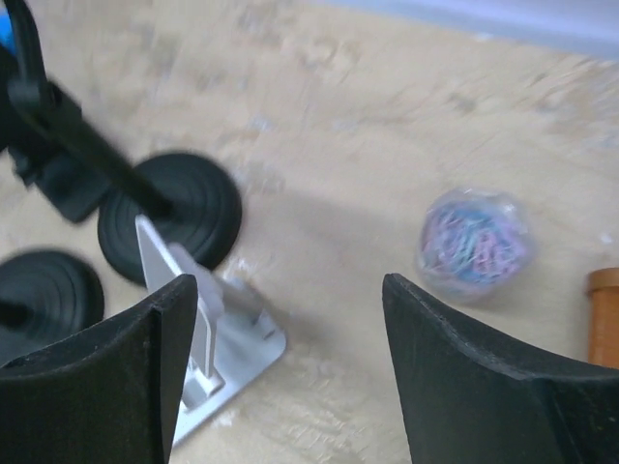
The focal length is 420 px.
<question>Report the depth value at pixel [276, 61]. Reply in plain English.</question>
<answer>It's about 36.9 cm away.</answer>
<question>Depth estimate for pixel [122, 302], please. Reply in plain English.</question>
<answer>Somewhere near 30.2 cm.</answer>
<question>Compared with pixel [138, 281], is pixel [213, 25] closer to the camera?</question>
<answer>no</answer>
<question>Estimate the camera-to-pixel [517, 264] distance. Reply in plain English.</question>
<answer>Roughly 23.8 cm.</answer>
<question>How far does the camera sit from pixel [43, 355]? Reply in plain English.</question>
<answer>Estimated at 7.7 cm.</answer>
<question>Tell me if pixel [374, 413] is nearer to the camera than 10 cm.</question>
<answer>no</answer>
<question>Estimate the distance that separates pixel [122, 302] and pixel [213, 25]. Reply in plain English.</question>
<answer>Close to 26.9 cm.</answer>
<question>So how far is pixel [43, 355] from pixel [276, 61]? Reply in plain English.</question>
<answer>I get 33.9 cm.</answer>
